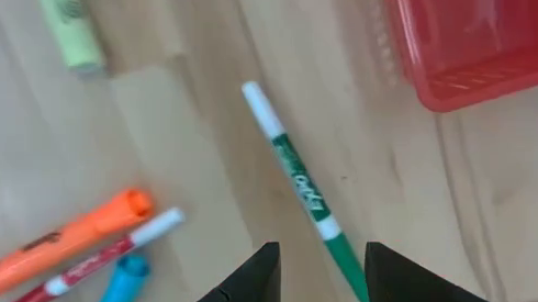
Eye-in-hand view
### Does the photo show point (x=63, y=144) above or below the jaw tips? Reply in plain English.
Point (x=63, y=144) appears above the jaw tips in the photo.

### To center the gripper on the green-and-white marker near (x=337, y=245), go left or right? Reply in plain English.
Confirmed: right.

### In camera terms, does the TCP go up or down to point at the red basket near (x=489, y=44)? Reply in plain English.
Nudge it up.

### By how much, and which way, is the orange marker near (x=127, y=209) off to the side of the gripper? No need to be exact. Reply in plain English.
Roughly 95 mm to the left for the orange marker near (x=127, y=209).

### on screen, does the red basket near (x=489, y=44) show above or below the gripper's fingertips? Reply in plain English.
In the 2D image, the red basket near (x=489, y=44) is above the gripper's fingertips.

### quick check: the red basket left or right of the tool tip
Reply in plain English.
Easy: right.

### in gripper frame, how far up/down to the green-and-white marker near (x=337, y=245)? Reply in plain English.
The up/down move of the end effector in its own frame that lines it up with the green-and-white marker near (x=337, y=245) is 36 mm down.

